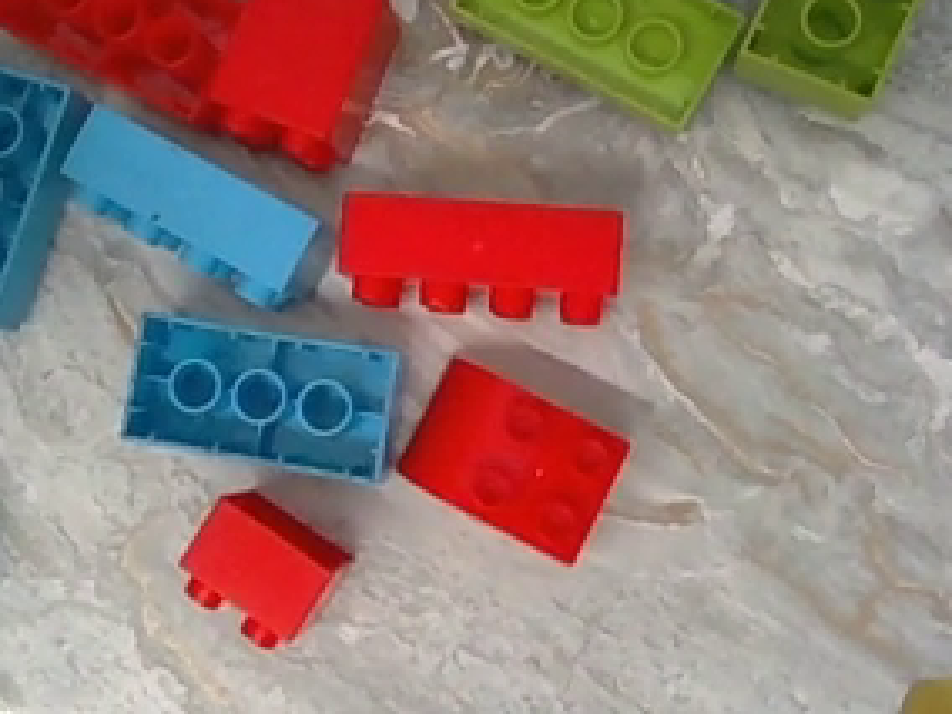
Question: So how far away from us is the small red brick in this picture?
(1) 56 cm
(2) 106 cm
(3) 16 cm
(4) 30 cm
Answer: 4

Question: In this image, is the small red brick narrower than 7 cm?
(1) No
(2) Yes
Answer: 2

